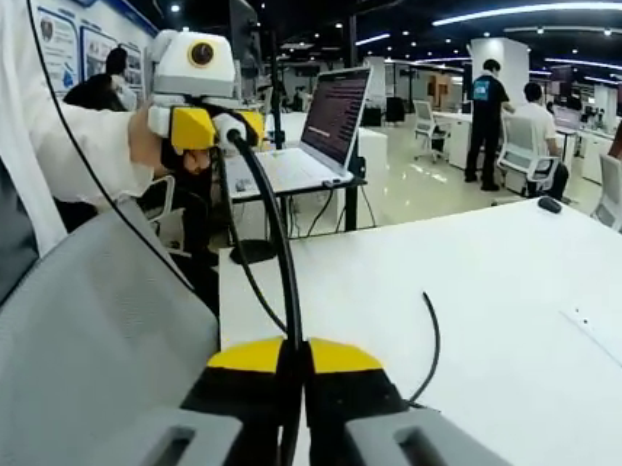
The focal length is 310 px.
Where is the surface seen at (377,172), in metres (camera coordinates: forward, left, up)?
(2.122, -0.474, 0.430)

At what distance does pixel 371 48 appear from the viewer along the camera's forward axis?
4.615 metres

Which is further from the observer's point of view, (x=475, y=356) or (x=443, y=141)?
(x=443, y=141)

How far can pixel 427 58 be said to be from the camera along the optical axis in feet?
15.471

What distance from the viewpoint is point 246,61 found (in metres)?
1.339

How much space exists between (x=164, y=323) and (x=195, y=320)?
72 mm

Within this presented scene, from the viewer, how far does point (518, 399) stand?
0.947 ft

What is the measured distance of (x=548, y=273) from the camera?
0.522 m

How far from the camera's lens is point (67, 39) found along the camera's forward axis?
1364mm

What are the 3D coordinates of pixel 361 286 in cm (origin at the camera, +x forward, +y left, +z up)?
(54.9, -9.1, -9.9)

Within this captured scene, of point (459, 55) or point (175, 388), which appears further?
point (459, 55)

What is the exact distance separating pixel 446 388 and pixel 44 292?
1.494 ft

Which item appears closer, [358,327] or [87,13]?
[358,327]

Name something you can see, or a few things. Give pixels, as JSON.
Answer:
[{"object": "cable", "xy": [292, 291]}]

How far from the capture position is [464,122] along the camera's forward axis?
3487mm

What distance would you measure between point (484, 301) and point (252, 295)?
419mm

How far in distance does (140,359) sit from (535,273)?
2.352 ft

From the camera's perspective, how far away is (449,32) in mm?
4476
